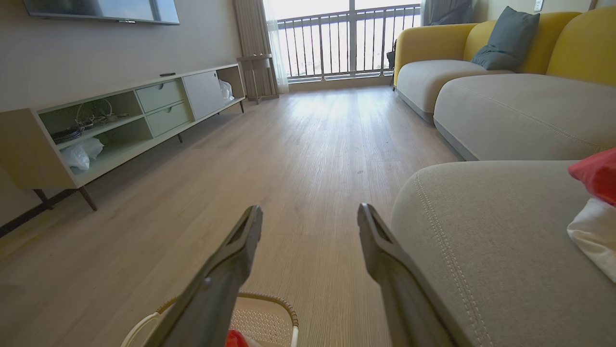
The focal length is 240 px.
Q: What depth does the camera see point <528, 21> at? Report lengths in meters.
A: 1.28 metres or so.
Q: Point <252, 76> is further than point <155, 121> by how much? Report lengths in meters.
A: Approximately 1.47 metres.
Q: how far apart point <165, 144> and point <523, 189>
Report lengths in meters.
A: About 2.18 metres, straight-line.
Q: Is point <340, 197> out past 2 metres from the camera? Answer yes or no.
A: No.
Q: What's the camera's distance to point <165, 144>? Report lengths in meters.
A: I'd say 1.93 metres.
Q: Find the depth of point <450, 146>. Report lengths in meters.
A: Close to 1.36 metres.
